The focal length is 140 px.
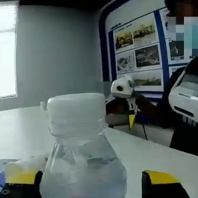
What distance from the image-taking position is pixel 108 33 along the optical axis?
240.0 cm

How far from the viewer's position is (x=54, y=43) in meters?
2.195

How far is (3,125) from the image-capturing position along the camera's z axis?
0.686 m

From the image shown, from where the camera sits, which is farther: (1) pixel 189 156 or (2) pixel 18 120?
(2) pixel 18 120

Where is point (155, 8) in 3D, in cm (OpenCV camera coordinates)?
(77.7, -124.2, 153.9)

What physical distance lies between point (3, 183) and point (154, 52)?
1959 mm

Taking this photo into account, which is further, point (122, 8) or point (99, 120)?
point (122, 8)

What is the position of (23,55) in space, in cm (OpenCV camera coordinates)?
(-118.1, -69.7, 193.6)

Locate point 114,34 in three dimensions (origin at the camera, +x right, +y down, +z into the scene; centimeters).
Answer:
(27.7, -113.0, 228.1)

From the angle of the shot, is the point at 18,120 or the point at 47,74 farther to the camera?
the point at 47,74

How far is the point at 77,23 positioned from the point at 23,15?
1.031 meters

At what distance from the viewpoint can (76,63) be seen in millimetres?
2433

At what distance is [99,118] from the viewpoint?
75 mm

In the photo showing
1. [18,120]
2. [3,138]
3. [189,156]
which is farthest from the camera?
[18,120]

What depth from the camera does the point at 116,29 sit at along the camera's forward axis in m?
2.236

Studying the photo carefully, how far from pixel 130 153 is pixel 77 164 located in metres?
0.307

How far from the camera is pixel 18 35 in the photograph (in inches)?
73.15

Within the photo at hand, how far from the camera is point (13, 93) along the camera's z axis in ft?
6.228

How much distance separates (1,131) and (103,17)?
2.625 m

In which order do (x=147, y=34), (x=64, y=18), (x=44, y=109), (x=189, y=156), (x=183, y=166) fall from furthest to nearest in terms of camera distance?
(x=64, y=18) > (x=147, y=34) > (x=44, y=109) > (x=189, y=156) > (x=183, y=166)

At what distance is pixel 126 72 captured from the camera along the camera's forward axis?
2.195 meters

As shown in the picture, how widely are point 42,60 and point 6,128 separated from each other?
170.4 cm

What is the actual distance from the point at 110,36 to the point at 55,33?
97.3cm
